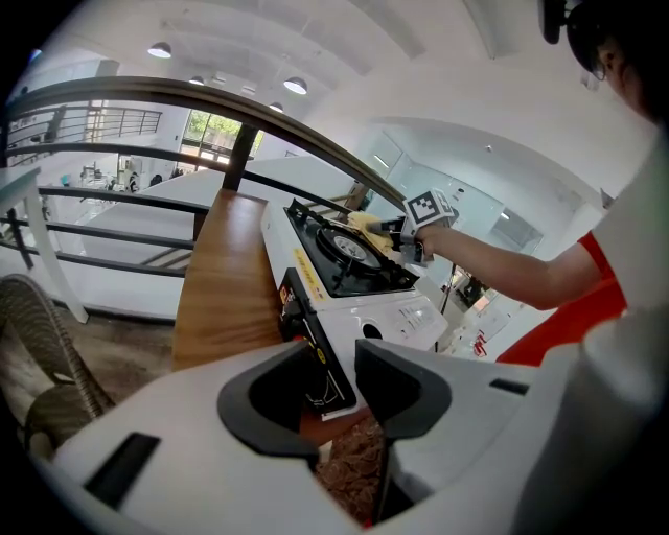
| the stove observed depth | 8 in |
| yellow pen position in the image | yellow pen not found |
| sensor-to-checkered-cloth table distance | not found |
